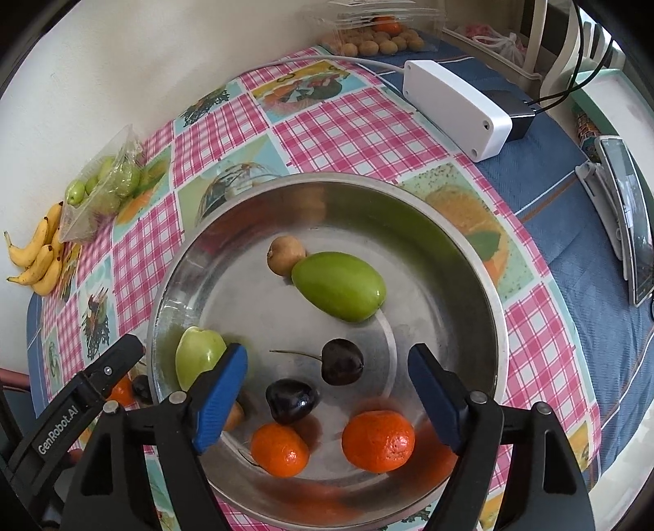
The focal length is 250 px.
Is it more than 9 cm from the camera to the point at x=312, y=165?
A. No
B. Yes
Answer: B.
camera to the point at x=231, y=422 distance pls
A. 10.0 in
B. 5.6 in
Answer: B.
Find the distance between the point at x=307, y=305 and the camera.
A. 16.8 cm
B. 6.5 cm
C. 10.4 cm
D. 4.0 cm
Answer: A.
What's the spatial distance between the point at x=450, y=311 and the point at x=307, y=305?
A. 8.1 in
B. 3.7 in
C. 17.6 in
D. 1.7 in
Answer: B.
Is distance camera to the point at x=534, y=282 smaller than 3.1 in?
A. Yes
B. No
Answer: B.
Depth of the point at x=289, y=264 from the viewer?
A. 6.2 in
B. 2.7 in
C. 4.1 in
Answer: A.
